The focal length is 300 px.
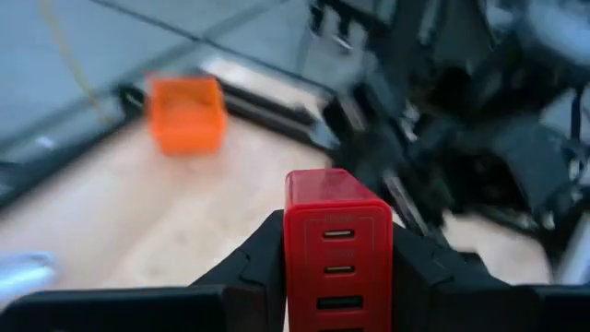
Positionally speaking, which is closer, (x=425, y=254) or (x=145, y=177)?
(x=425, y=254)

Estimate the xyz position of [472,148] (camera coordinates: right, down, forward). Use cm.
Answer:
(10.6, -1.2, 17.9)

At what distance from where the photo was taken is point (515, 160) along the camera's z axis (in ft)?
0.522

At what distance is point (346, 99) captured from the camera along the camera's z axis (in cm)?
20.1

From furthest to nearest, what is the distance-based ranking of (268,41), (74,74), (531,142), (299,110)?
(268,41), (74,74), (299,110), (531,142)

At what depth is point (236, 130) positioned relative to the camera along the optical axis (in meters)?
0.563

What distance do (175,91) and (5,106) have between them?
1873 millimetres

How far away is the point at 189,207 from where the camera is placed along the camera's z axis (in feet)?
1.400

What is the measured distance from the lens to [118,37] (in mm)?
2496

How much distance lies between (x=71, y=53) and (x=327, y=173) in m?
2.836

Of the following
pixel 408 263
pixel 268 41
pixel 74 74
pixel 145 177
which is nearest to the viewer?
pixel 408 263

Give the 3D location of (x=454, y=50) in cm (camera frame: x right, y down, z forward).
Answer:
(14.0, -10.6, 26.4)

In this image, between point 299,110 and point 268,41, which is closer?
point 299,110

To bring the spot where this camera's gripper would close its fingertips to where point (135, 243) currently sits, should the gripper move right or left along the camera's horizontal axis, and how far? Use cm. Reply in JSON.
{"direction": "left", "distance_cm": 21.6}

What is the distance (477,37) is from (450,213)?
0.165m

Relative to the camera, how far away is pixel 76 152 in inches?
17.20

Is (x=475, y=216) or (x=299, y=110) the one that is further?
(x=299, y=110)

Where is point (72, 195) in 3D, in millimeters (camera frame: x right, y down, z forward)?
(-308, 35, 404)

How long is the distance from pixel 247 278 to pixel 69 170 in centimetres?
48.6

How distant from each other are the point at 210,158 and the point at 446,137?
1.286 feet

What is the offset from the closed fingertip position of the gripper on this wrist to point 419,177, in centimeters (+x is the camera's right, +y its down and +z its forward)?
(7.3, -1.3, 9.1)

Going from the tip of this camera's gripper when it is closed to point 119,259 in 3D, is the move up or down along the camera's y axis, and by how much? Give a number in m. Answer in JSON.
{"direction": "down", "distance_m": 0.090}

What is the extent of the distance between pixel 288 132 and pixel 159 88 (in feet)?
0.786

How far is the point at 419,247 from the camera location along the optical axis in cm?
7.4

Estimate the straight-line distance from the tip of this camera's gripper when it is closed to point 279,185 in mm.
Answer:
381

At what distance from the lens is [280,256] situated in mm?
77

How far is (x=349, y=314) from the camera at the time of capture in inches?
3.03
